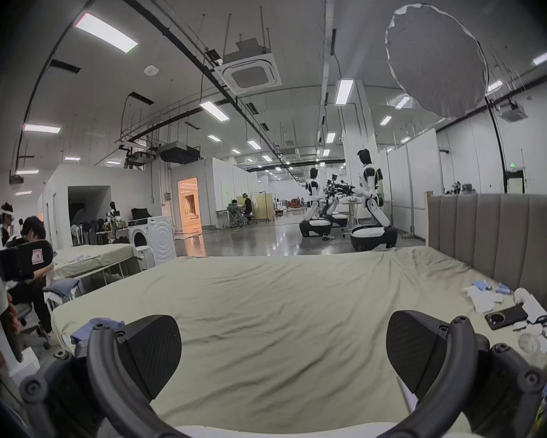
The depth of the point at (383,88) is 5.4 meters.
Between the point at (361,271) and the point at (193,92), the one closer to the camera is the point at (361,271).
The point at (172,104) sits 5.6 meters from the camera.
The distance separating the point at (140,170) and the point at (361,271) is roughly 9.0 meters.
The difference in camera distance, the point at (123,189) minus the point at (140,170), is -0.9 meters.
